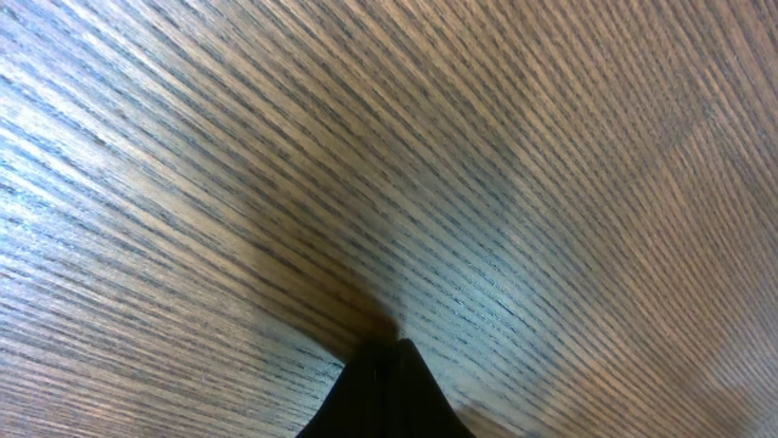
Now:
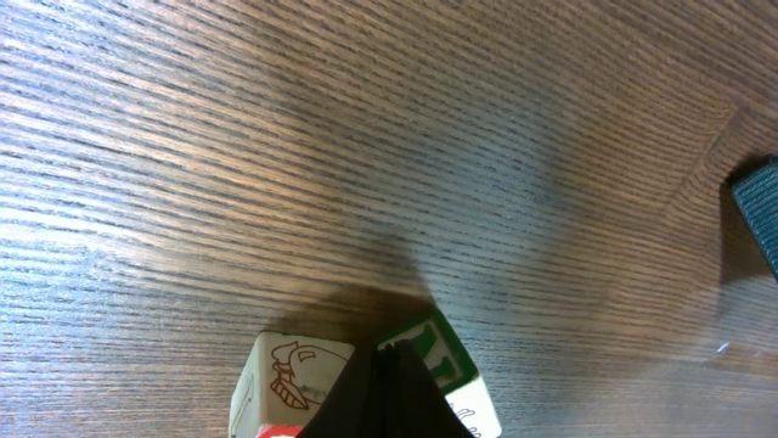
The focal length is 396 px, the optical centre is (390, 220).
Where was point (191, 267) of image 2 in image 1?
[488, 399]
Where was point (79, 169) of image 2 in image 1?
[483, 319]
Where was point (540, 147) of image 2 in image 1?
[719, 368]
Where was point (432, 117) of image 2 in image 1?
[678, 335]
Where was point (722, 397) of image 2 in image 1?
out of view
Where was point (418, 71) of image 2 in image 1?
[689, 306]
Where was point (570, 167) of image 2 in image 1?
[727, 385]
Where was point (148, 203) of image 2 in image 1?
[500, 350]
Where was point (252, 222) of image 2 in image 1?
[544, 377]
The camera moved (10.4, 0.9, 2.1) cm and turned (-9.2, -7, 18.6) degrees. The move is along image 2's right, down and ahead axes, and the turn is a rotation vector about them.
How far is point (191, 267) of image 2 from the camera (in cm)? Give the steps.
Match in image 1: (488, 399)
Lens distortion: small
With the camera's turn undone = (488, 399) rotated by (9.2, 7, -18.6) degrees = (577, 287)
Disparity in x = 577 - 191 = 386 px
Pixels from centre = 577 - 390 = 187 px
Depth = (focal length × move right - pixels from centre × move ahead) / disparity = (396 × 10.4 - 187 × 2.1) / 386 = (4118.4 - 392.7) / 386 = 3725.7 / 386 = 9.7 cm
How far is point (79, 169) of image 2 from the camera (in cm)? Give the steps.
Match in image 1: (483, 319)
Lens distortion: small
With the camera's turn undone = (483, 319) rotated by (9.2, 7, -18.6) degrees = (550, 214)
Disparity in x = 550 - 79 = 471 px
Pixels from centre = 550 - 390 = 160 px
Depth = (focal length × move right - pixels from centre × move ahead) / disparity = (396 × 10.4 - 160 × 2.1) / 471 = (4118.4 - 336) / 471 = 3782.4 / 471 = 8.0 cm
